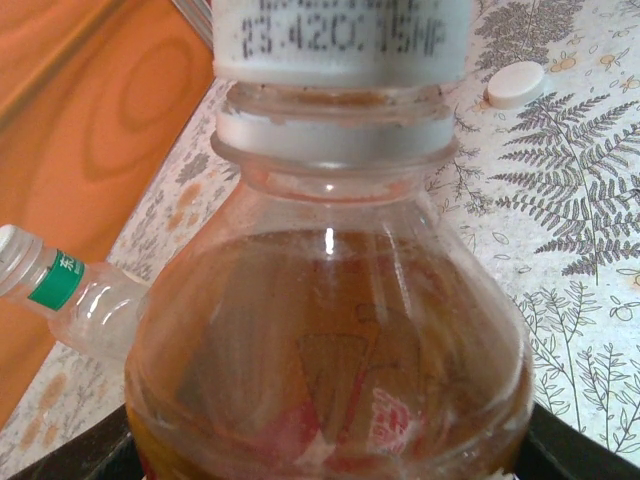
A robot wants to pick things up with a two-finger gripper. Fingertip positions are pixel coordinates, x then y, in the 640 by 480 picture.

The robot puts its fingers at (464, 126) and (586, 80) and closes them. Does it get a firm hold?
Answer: No

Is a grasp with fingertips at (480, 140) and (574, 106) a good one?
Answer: No

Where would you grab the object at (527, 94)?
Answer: [[475, 102], [562, 72]]

